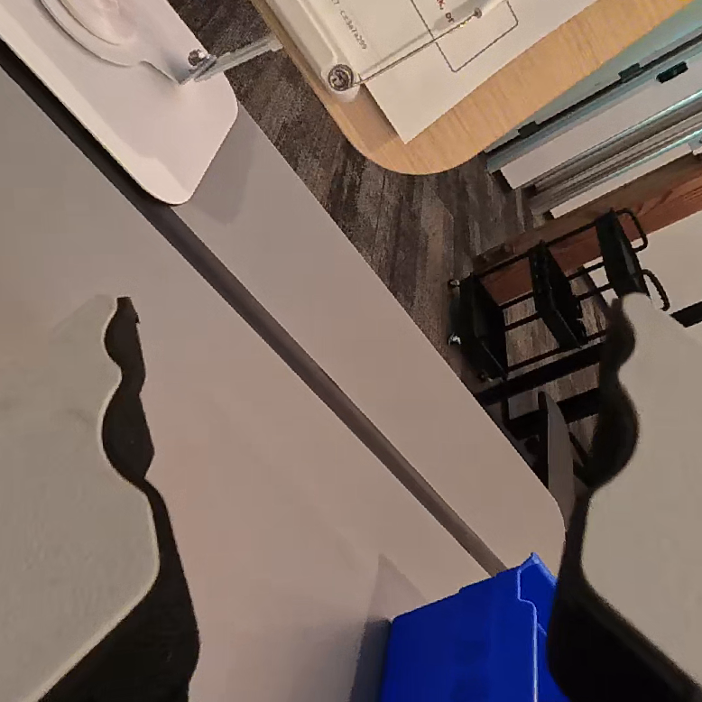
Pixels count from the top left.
* **point <672, 337>-the blue bin at <461, 670> closer to camera:** point <672, 337>
* **viewer distance to point <57, 601>:** 2.9 in
* **measured depth of point <221, 412>:** 15.6 in
* **point <57, 444>/point <87, 204> farther from lens:** point <87, 204>
* **point <303, 663> depth from viewpoint:** 14.9 in
* **camera range to point <613, 202>:** 116.2 in
